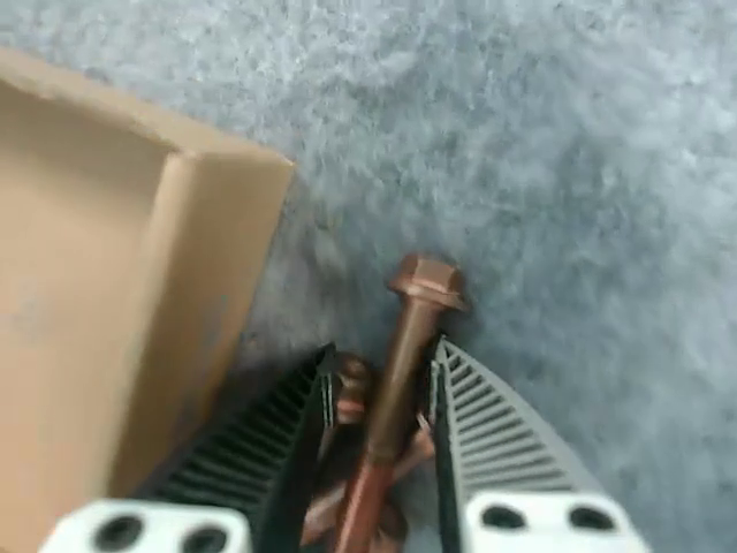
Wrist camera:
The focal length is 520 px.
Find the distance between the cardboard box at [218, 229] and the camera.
3.8 in
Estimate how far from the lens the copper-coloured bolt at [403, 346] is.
4.7 in
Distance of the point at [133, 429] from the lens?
3.8 in
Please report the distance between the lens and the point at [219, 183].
3.5 in
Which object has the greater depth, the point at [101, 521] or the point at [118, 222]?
the point at [118, 222]
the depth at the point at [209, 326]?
4.4 in
